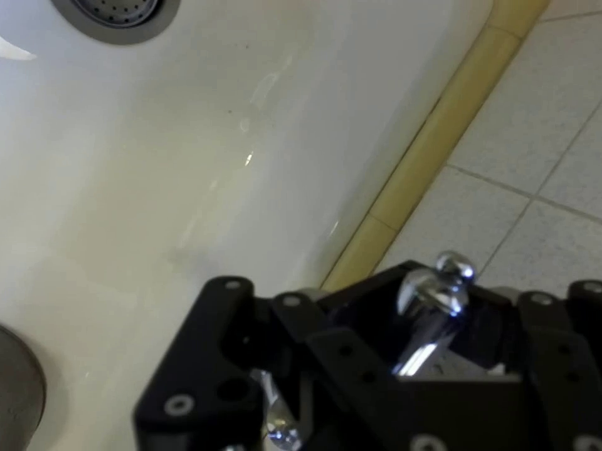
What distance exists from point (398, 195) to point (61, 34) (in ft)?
1.053

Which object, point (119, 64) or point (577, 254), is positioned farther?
point (119, 64)

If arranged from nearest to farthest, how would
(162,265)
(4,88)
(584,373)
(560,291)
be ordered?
(584,373), (560,291), (4,88), (162,265)

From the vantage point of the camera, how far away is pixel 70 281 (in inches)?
18.26

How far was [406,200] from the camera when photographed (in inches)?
12.98

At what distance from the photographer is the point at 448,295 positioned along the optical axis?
124 millimetres

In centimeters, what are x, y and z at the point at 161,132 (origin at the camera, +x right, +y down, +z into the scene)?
(-13.3, -8.9, 44.2)

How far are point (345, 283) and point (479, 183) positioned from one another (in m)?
0.123

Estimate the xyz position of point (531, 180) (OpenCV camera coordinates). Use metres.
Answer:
(0.122, -0.024, 0.241)

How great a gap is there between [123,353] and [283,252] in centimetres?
20.3

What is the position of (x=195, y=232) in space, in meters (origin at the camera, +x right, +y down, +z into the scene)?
(-0.108, 0.007, 0.474)

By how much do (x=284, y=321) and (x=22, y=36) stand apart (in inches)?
16.24

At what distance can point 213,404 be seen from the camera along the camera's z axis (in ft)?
0.283

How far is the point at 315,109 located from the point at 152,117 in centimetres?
15.5

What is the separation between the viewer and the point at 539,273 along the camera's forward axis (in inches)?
8.31

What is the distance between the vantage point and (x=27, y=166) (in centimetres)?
42.7

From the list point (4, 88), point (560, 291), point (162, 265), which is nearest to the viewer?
point (560, 291)

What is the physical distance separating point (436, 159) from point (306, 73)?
0.183 m

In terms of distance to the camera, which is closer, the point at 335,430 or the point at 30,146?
the point at 335,430

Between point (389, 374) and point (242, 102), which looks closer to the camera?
point (389, 374)

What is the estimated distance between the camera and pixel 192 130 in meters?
0.446

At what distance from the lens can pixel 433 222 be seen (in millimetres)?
302

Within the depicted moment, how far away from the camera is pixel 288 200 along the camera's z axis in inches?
18.78
